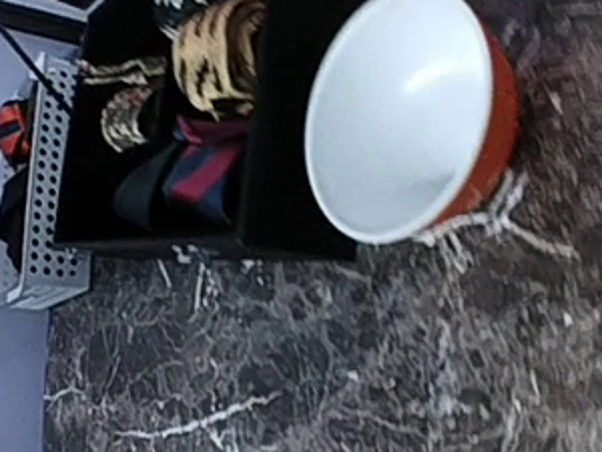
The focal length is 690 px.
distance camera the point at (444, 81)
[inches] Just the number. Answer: 12.7
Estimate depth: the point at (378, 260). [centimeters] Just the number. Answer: 37.1
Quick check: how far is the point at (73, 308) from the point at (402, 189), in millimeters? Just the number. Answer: 564
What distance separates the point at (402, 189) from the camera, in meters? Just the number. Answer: 0.327
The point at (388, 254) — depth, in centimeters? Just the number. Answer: 36.6
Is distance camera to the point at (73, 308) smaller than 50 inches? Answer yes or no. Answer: Yes
